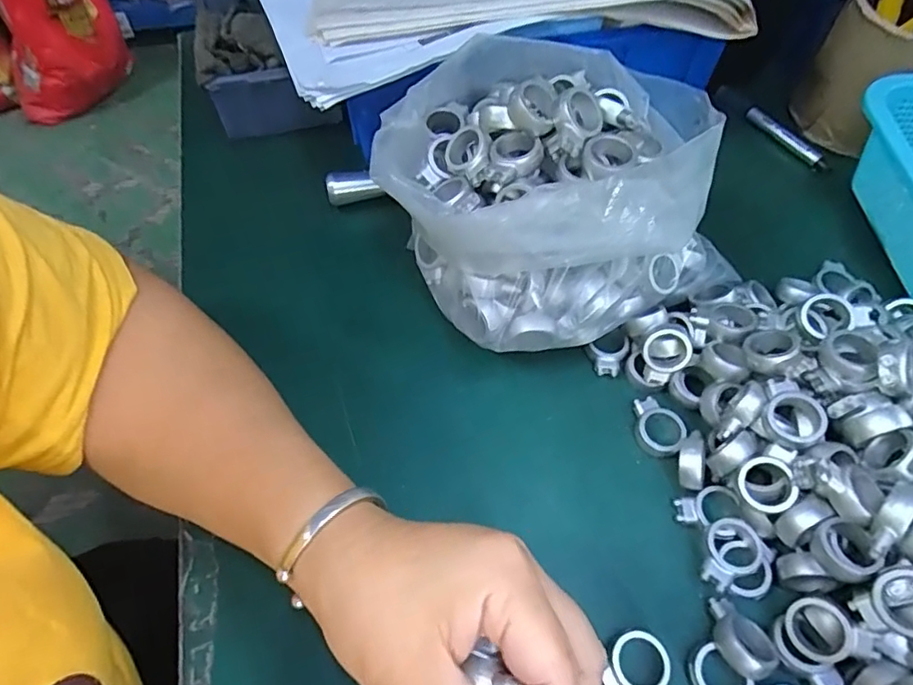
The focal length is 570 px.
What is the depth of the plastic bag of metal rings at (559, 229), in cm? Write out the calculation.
Edges: (368, 169), (714, 169)
True span ~ 20.1 cm
Span in the image = 714 - 368 = 346 px
Distance = focal length * true span / span in the image = 570 * 20.1 / 346 = 33.1 cm
